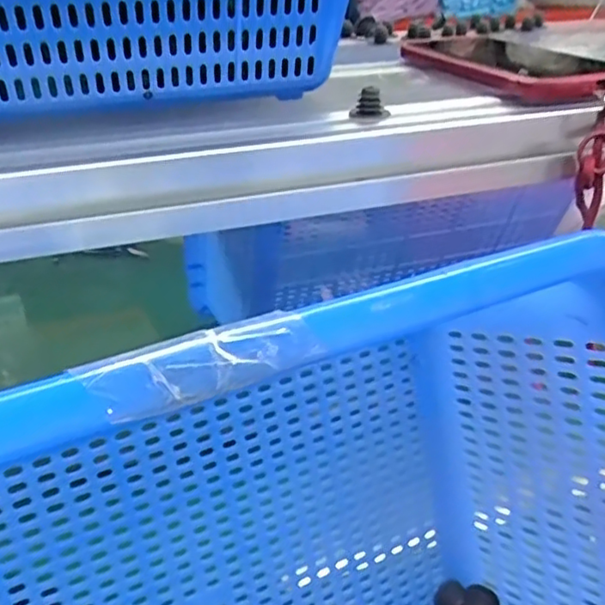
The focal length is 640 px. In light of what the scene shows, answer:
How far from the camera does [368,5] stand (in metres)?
2.463

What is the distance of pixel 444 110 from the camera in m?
0.345

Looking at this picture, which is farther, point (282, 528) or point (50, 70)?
point (282, 528)

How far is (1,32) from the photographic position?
28.3cm

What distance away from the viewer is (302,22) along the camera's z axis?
326 millimetres

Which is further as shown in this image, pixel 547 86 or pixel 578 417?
pixel 547 86

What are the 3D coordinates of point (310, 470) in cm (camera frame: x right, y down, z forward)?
(0.4, 8.9, 33.8)

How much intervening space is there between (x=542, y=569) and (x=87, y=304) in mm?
2525

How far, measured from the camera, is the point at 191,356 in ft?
0.602

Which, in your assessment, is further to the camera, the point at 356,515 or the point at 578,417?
the point at 356,515

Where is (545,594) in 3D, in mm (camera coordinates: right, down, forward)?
(133, 160, 349)

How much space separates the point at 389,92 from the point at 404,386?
19.1 centimetres

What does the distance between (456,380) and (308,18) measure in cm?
20.8

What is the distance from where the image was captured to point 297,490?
1.101ft

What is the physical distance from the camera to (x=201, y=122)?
0.342 metres

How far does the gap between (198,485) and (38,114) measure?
198mm

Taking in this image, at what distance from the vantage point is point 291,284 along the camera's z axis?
577mm

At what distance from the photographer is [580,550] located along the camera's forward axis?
0.325 m

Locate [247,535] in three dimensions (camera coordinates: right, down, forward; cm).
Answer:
(-2.8, 11.9, 32.5)

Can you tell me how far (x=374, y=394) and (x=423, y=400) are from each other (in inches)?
1.27

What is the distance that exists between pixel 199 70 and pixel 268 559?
25.4 cm
